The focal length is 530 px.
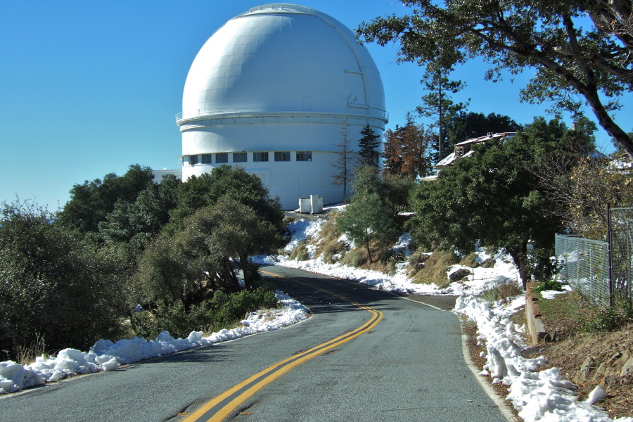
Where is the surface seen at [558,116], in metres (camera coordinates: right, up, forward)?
(7.27, 2.85, 16.09)

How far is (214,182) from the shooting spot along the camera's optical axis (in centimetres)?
4394

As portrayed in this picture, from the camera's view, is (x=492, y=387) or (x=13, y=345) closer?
(x=492, y=387)

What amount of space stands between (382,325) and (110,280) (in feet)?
24.3

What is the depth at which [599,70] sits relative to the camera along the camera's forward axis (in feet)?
41.9

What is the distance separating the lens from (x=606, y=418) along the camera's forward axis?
4758mm

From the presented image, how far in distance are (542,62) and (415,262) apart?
25.6 meters

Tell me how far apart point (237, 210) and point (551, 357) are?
76.8ft

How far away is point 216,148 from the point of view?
6550 cm

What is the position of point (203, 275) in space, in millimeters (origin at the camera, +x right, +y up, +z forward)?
(-5922, -3376, 28062)

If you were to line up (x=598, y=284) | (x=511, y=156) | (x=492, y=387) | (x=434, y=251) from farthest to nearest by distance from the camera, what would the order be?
(x=434, y=251) → (x=511, y=156) → (x=598, y=284) → (x=492, y=387)

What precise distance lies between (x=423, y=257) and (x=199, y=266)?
16064 mm

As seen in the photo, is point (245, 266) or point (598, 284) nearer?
point (598, 284)

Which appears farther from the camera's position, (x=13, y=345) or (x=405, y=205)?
(x=405, y=205)

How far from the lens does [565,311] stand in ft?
33.2

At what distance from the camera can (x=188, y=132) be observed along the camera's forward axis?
68.5m

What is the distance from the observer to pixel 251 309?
76.4 ft

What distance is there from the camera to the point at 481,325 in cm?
1259

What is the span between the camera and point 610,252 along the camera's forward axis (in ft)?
26.0

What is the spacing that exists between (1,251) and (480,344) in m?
10.8

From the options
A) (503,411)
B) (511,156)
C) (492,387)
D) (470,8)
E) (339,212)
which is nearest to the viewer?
(503,411)

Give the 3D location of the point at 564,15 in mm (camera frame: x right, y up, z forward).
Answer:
(5192, 4102, 11203)

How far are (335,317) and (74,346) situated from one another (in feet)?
30.2
